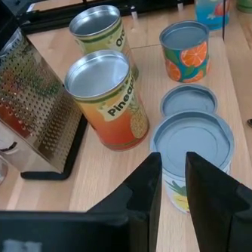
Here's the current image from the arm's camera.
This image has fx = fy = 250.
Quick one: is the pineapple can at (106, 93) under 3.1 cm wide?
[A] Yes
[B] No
B
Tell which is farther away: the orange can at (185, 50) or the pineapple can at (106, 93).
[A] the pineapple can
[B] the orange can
B
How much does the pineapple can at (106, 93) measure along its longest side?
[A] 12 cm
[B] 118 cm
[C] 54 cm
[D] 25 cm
A
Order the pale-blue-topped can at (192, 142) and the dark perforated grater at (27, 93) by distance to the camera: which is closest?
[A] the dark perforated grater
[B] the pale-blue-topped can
B
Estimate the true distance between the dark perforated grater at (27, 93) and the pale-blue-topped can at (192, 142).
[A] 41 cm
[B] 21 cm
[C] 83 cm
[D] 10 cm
B
